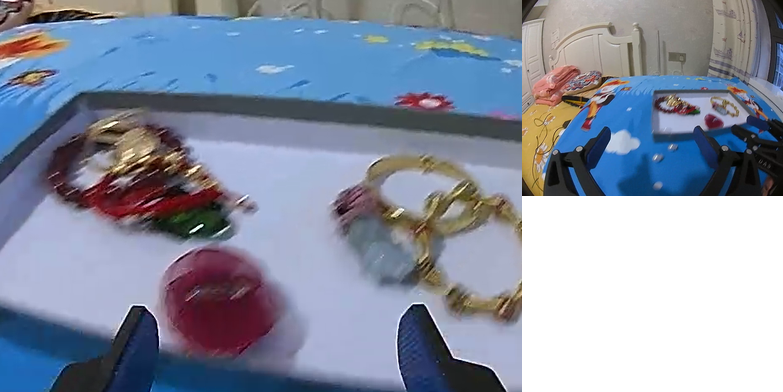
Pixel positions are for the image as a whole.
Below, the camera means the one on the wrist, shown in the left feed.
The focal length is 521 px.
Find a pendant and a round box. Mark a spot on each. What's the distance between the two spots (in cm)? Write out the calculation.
Pendant: at (379, 255), depth ≈ 20.8 cm
Round box: at (219, 301), depth ≈ 17.8 cm
Difference in the image plane ≈ 6.3 cm
Depth difference = 20.8 − 17.8 = 3.0 cm
Total distance = √(difference in the image plane² + depth difference²) = √(6.3² + 3.0²) = 7.0 cm
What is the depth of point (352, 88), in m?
0.371
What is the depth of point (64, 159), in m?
0.284
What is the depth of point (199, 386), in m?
0.164
